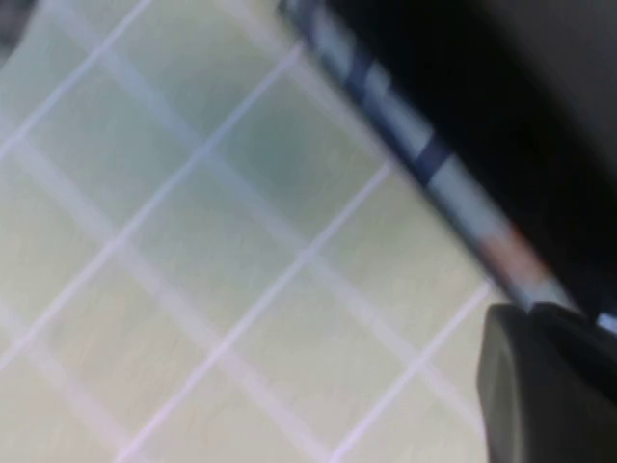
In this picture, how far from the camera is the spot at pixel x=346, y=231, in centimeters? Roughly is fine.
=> The spot at pixel x=346, y=231 sits about 19 cm away.
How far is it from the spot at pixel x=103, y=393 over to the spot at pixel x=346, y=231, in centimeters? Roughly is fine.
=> I'd say 10 cm.
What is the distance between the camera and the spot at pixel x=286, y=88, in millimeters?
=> Close to 197 mm.
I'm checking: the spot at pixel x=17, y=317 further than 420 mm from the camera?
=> no
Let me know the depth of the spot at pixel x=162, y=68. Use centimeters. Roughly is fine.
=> Its depth is about 20 cm.
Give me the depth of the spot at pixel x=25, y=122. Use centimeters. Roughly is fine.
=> 20 cm from the camera.
